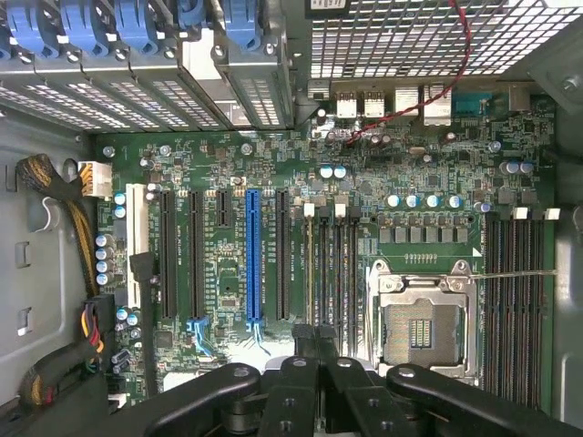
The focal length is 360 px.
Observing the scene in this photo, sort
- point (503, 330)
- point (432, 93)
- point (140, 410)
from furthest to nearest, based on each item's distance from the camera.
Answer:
1. point (503, 330)
2. point (432, 93)
3. point (140, 410)

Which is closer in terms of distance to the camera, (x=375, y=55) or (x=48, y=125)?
(x=375, y=55)

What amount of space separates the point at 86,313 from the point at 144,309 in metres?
0.04

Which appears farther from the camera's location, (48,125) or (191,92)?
(48,125)

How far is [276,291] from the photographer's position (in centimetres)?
25.4

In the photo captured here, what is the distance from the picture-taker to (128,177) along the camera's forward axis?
0.845 feet

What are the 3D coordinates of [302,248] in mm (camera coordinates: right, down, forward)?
(9, 18, 252)

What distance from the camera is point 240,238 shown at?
255mm

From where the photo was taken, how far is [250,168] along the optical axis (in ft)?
0.83

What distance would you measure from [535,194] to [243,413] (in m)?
0.24

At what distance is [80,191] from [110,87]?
8.1 cm

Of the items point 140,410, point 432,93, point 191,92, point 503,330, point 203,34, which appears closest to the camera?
point 140,410

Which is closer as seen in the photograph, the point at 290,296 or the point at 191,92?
the point at 191,92

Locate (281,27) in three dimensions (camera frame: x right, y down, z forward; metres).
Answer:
(-0.003, -0.078, 0.142)

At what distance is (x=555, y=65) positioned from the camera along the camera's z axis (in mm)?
176

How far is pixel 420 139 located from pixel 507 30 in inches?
3.79

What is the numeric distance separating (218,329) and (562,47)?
0.25 meters

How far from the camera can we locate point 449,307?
0.805 ft

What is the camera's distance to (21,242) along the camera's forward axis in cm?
20.1

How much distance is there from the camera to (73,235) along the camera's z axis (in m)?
0.24

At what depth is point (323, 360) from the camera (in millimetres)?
115

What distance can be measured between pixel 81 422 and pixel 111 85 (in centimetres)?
19.5

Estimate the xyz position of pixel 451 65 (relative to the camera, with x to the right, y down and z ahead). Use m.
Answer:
(0.087, -0.086, 0.193)
